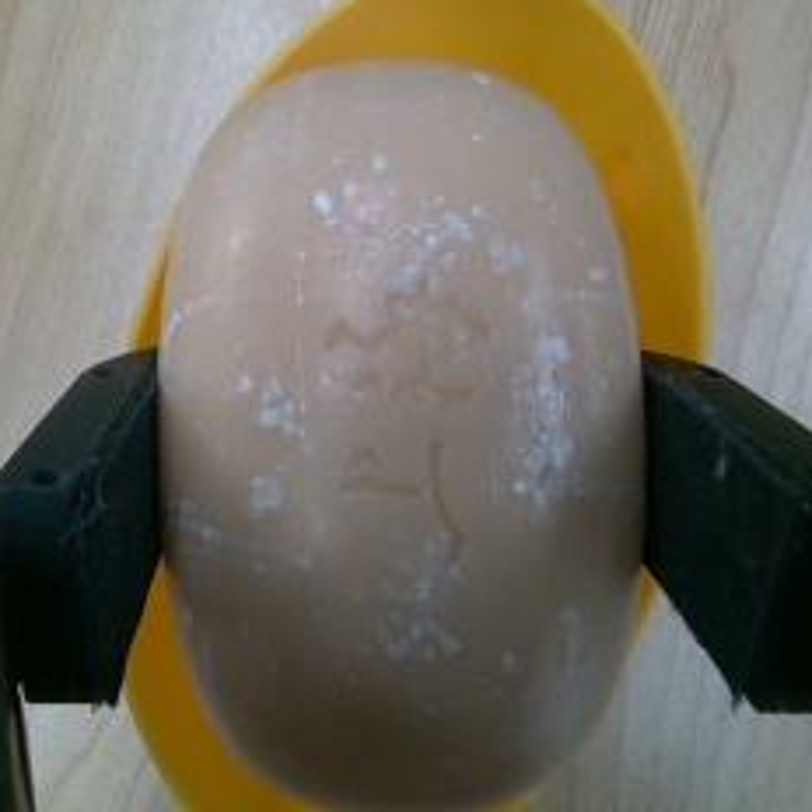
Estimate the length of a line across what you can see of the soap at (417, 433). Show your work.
Actual span ≈ 4.8 cm
Endpoints: (162, 433), (642, 433)
Span in pixels = 642 - 162 = 480 px
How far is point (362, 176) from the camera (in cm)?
7.4
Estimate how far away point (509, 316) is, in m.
0.070
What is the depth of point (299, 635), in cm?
6.9
